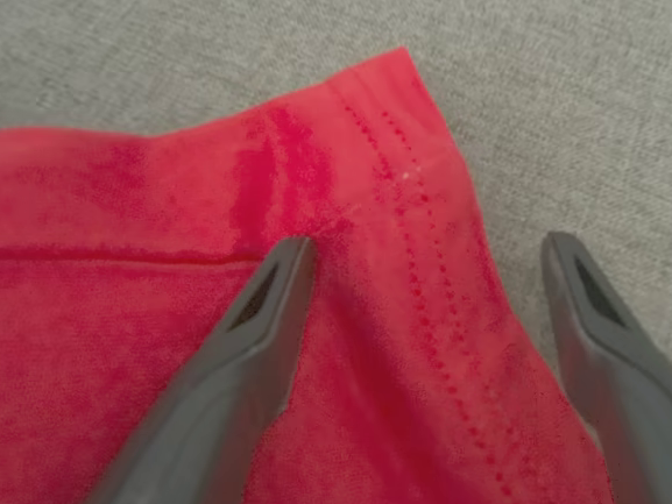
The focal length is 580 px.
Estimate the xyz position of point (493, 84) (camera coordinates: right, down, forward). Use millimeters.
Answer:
(33, -36, 117)

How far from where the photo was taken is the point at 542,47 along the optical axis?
4.66 inches

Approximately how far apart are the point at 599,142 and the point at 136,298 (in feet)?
0.313

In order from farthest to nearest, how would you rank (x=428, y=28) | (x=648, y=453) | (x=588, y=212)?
(x=428, y=28) → (x=588, y=212) → (x=648, y=453)

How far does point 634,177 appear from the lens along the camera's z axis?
104mm

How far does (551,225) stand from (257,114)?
65 millimetres

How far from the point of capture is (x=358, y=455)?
9.9 cm

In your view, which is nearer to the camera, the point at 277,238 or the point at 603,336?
the point at 603,336

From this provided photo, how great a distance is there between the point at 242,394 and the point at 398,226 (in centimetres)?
4.2

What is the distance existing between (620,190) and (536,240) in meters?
0.020

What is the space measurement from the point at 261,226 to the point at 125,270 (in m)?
0.027

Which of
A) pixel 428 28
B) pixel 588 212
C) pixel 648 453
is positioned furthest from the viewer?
pixel 428 28

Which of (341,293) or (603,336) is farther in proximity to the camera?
(341,293)

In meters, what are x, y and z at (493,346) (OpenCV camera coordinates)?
(0.028, 0.017, 0.097)

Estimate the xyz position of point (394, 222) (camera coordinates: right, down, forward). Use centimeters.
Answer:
(1.1, -0.6, 10.7)

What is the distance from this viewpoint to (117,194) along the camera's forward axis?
12.3 cm

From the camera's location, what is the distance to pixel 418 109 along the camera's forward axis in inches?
4.45

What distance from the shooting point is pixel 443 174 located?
0.350 ft

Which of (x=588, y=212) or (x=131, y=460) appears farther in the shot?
(x=588, y=212)

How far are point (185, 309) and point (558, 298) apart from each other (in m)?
0.069

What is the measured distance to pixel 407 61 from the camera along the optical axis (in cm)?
11.8

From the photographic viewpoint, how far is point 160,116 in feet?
0.422

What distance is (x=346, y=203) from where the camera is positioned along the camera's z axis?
11.1 centimetres
